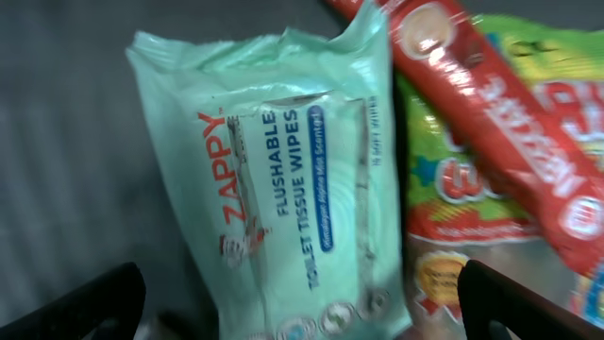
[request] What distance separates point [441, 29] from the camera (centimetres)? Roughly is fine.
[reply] 10 cm.
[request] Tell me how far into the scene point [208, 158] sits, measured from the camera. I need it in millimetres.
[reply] 86 mm.
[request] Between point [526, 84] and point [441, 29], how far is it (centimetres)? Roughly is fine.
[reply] 4 cm.
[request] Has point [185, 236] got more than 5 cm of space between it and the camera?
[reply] Yes.
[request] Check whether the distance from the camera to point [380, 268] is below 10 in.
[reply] Yes.
